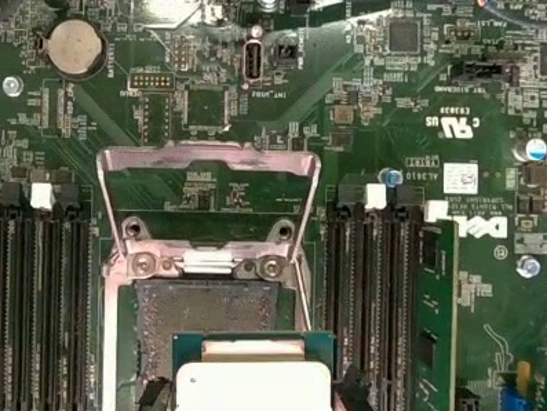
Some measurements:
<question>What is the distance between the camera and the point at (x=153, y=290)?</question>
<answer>19.9 cm</answer>
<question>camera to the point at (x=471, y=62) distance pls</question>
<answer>20.1 cm</answer>
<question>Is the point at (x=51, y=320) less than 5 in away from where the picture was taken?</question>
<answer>no</answer>
